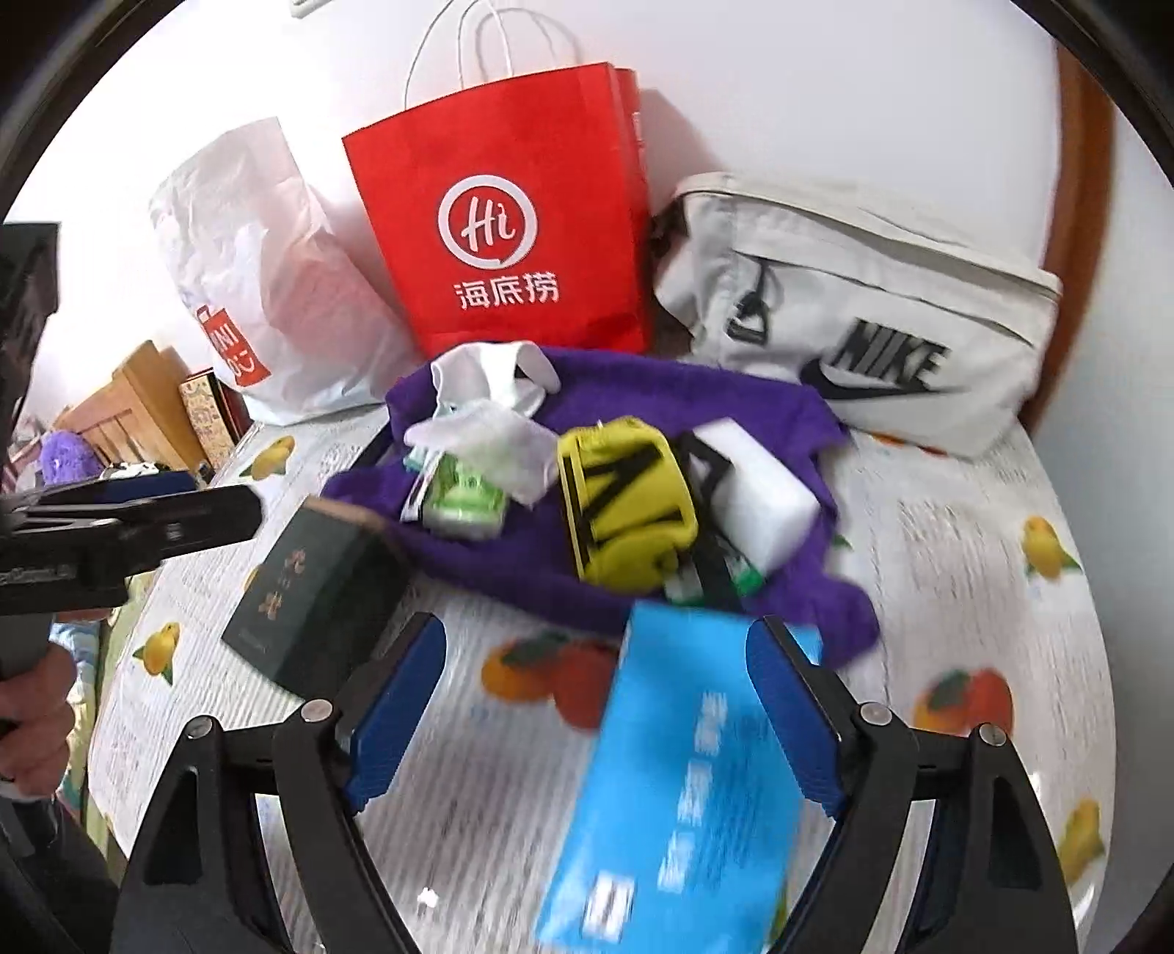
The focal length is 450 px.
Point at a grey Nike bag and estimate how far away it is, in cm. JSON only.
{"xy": [850, 293], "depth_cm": 25.5}
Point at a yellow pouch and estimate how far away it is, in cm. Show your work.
Location: (629, 511)
Edges: (567, 520), (689, 494)
Apparent span = sqrt((689 - 567)^2 + (520 - 494)^2) = 125 px
Real span ≈ 7.4 cm
Distance from the camera = focal length * real span / apparent span = 450 * 7.4 / 125 = 26.6 cm
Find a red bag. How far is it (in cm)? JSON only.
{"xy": [507, 194], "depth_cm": 28.4}
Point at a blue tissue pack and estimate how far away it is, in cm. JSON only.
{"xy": [674, 859], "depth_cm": 12.3}
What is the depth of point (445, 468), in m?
0.292
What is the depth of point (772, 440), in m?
0.317
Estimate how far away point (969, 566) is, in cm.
23.4
